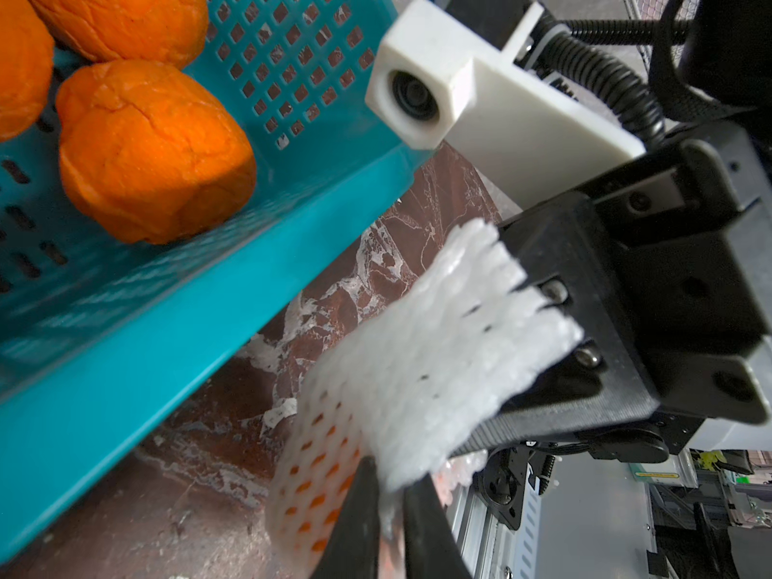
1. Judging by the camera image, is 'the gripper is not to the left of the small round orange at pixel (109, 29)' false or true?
True
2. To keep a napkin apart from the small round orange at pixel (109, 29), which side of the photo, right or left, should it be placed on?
Right
